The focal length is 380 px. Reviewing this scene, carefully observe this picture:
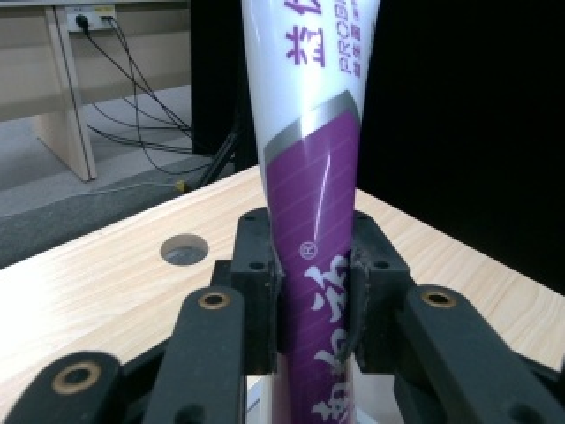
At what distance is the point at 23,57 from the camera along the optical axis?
1.23m

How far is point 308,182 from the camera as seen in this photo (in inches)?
3.33

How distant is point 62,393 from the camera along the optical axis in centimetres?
5.4

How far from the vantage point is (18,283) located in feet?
1.10

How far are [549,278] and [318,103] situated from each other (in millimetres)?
868

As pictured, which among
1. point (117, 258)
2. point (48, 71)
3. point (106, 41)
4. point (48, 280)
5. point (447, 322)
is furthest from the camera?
point (106, 41)

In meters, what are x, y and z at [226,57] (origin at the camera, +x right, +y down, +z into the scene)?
(-0.196, -0.541, 1.336)

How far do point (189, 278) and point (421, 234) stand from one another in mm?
271

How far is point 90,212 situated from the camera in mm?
1417

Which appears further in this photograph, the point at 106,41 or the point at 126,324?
the point at 106,41

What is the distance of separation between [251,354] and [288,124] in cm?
5.0

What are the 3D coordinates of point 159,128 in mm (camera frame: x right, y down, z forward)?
(-629, -429, 1941)

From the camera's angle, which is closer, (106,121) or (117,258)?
(117,258)

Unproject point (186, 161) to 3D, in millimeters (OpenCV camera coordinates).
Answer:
(-438, -228, 1728)

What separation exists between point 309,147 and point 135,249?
34.6cm

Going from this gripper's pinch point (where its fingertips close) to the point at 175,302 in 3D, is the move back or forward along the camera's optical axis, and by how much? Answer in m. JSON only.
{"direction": "forward", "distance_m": 0.226}

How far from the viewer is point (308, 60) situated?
0.08 meters

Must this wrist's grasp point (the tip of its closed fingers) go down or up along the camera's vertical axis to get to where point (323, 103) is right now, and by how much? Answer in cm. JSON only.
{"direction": "up", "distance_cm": 3.2}

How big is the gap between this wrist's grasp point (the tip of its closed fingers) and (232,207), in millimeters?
358

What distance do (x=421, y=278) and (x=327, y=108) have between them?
0.35 m

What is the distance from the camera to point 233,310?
0.07 m

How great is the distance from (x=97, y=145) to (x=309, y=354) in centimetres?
194.9

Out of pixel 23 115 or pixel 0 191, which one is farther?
pixel 0 191

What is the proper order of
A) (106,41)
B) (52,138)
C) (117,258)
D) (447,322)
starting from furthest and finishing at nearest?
1. (52,138)
2. (106,41)
3. (117,258)
4. (447,322)

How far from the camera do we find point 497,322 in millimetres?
358

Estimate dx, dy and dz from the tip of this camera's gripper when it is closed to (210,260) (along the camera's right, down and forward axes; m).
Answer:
(-0.079, 0.042, 0.274)

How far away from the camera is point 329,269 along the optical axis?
86mm
